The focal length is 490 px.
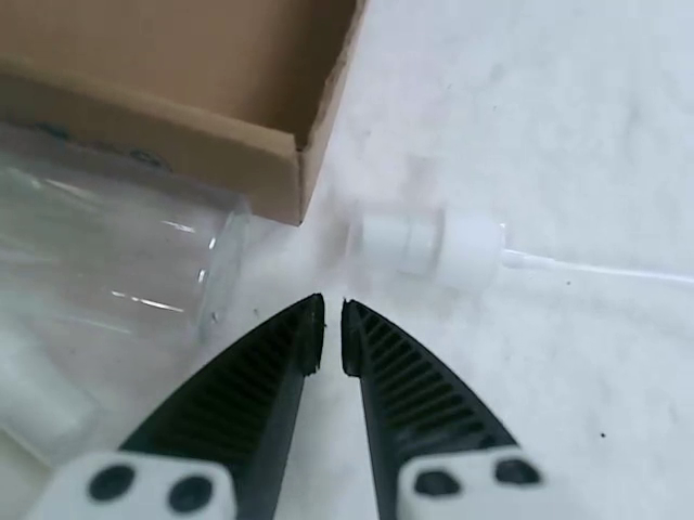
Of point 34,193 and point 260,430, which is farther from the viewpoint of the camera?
point 34,193

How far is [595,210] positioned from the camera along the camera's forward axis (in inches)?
6.53

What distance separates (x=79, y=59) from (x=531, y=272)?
16.3 centimetres

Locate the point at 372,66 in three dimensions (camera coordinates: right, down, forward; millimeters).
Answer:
(5, -68, 171)

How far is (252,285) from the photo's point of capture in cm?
14.9

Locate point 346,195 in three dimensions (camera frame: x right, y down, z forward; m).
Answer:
(-0.003, -0.021, 0.159)

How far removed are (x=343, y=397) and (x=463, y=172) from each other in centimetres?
8.3

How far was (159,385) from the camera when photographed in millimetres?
140

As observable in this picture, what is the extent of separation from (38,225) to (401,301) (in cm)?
11.1

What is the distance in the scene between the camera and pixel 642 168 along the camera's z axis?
17.1cm

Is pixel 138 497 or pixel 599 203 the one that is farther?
pixel 599 203

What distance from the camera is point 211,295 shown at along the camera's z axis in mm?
146

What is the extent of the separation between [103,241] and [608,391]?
0.161 m

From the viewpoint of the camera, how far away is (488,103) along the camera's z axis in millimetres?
172

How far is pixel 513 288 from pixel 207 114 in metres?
0.105

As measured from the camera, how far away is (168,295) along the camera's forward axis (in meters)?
0.146

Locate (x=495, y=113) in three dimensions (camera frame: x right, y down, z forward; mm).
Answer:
(48, -51, 171)

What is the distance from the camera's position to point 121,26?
163 mm

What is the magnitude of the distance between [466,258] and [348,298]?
1.56 inches

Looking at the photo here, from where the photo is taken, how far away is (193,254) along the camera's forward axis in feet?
0.489
